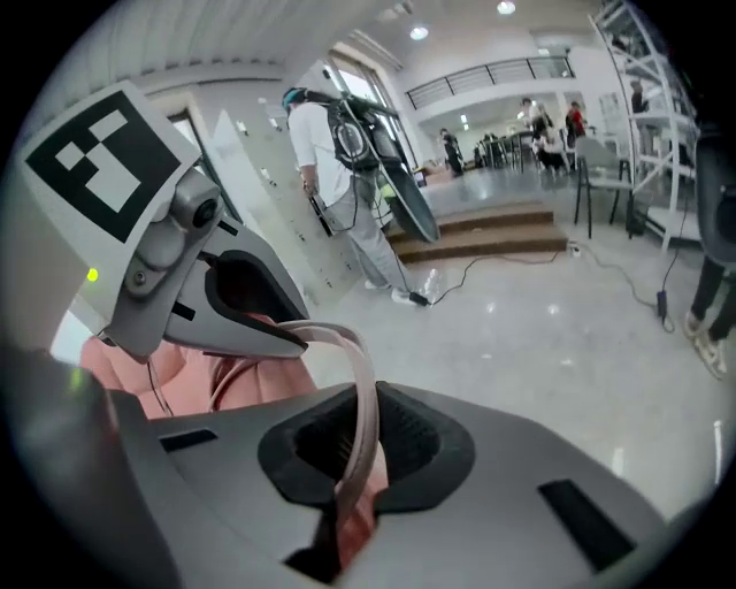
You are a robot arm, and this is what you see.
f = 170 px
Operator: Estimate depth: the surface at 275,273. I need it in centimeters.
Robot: Approximately 13.9 centimeters.
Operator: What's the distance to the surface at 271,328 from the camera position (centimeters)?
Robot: Looks like 11.7 centimeters.
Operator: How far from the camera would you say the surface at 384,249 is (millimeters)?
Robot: The depth is 989 millimeters.
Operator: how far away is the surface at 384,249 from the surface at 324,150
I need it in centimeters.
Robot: I'd say 61.6 centimeters.
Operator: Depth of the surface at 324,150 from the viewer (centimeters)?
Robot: I'd estimate 69.0 centimeters.
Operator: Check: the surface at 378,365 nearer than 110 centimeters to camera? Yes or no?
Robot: Yes.
